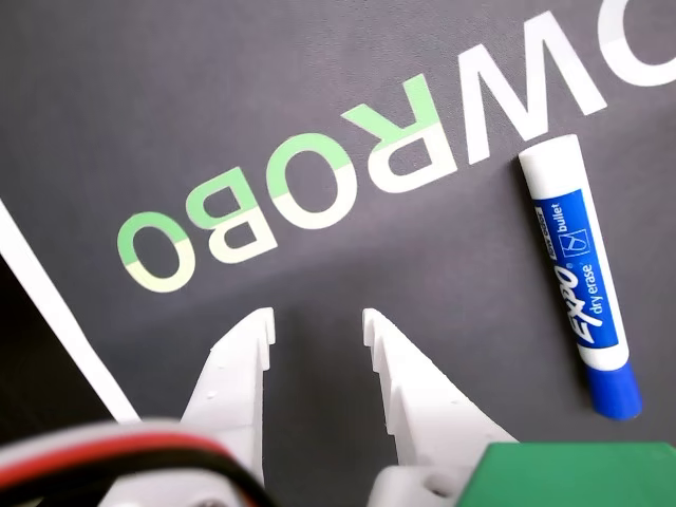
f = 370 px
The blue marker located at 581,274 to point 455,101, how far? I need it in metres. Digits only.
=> 0.081
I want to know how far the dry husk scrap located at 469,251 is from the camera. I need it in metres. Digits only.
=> not visible
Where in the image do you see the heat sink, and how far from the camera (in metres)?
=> no heat sink in view
